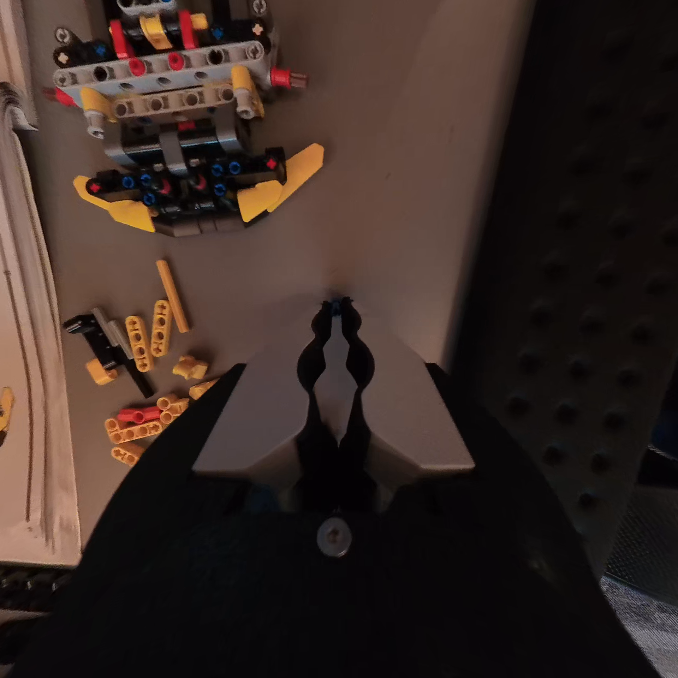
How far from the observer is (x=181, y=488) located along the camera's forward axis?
6.1 centimetres

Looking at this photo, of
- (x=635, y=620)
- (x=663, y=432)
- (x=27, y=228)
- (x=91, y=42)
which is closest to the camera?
(x=91, y=42)

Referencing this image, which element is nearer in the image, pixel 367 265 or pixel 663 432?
pixel 367 265

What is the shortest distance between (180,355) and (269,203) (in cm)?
9.7

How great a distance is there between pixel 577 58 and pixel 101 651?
0.709ft

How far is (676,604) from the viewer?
0.636 feet

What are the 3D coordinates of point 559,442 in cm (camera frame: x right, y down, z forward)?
(10.7, 5.0, 13.7)

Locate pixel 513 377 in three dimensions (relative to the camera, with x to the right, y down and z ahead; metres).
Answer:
(0.082, 0.018, 0.134)

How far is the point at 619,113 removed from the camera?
0.117m

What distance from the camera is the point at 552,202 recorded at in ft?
0.402

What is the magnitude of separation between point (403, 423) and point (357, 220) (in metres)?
0.110

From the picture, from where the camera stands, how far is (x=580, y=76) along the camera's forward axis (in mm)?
116

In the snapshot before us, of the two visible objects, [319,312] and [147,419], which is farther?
[147,419]

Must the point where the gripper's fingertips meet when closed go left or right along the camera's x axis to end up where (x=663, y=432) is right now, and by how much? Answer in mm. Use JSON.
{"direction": "right", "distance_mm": 269}

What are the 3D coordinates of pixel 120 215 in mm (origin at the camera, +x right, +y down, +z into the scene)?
(-104, -59, 136)

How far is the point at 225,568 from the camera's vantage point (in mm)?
46

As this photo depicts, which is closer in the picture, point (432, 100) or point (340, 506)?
point (432, 100)

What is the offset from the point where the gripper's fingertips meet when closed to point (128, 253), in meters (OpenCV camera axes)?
(-0.114, -0.032, 0.001)

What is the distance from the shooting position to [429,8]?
0.132m

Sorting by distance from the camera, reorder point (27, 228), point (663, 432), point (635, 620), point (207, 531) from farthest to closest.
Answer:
point (635, 620)
point (663, 432)
point (27, 228)
point (207, 531)

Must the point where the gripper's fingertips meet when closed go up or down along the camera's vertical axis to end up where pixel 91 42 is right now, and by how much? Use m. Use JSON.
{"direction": "up", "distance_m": 0.104}

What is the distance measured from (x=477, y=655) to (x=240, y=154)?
0.542 ft

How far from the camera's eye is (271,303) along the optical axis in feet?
0.508

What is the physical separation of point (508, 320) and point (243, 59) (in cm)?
15.8

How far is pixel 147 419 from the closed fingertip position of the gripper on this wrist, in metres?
0.123

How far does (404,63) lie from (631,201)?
0.119m

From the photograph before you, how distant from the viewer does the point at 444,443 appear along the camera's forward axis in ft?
0.231
